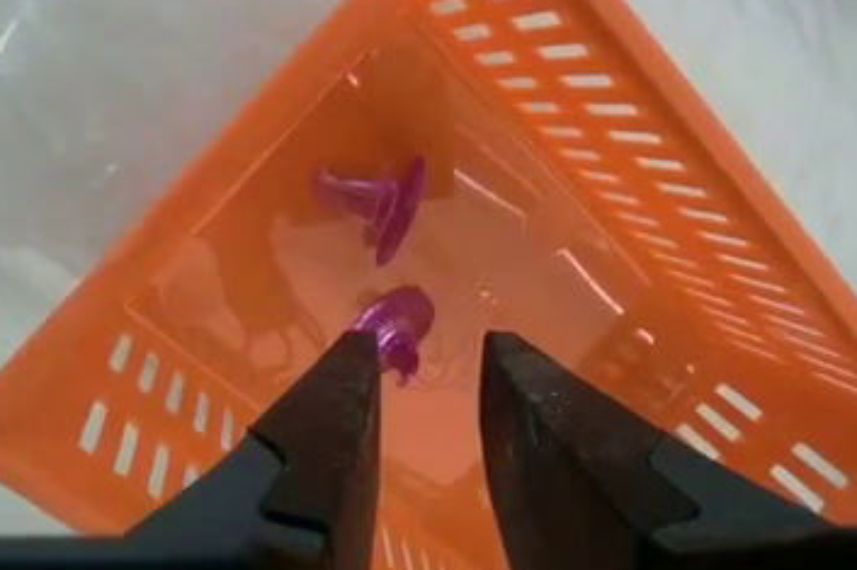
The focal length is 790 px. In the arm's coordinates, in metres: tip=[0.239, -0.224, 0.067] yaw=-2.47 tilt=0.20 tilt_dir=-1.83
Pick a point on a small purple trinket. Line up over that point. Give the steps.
Small purple trinket: at (401, 316)
Going straight down, the gripper lands at: (367, 255)
Gap right in the picture: about 0.007 m
Gap up in the picture: about -0.015 m
Picture right, in the arm's axes = (cos(yaw), sin(yaw)) = (cos(-2.47), sin(-2.47)) = (-0.783, -0.622)
Picture up, in the arm's axes = (-sin(yaw), cos(yaw)) = (0.622, -0.783)
Move = gap right * picture right + gap up * picture up = 0.007 * (-0.783, -0.622) + (-0.015) * (0.622, -0.783) = (-0.015, 0.007) m
New position = tip + move = (0.239, -0.224) + (-0.015, 0.007) = (0.224, -0.217) m
Length of the move = sqrt((-0.015)^2 + 0.007^2) = 0.017 m
Lined up to begin with (within 0.02 m)? 0.017 < 0.02, so yes
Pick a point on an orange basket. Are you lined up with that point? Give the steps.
Orange basket: at (610, 243)
Going straight down, the gripper lands at: (367, 255)
Gap right in the picture: about 0.058 m
Gap up in the picture: about 0.000 m
Picture right, in the arm's axes = (cos(yaw), sin(yaw)) = (cos(-2.47), sin(-2.47)) = (-0.783, -0.622)
Picture up, in the arm's axes = (-sin(yaw), cos(yaw)) = (0.622, -0.783)
Move = gap right * picture right + gap up * picture up = 0.058 * (-0.783, -0.622) + 0.000 * (0.622, -0.783) = (-0.045, -0.036) m
New position = tip + move = (0.239, -0.224) + (-0.045, -0.036) = (0.194, -0.260) m
Length of the move = sqrt((-0.045)^2 + (-0.036)^2) = 0.058 m
Lined up (within 0.02 m)? 0.058 >= 0.02, so no
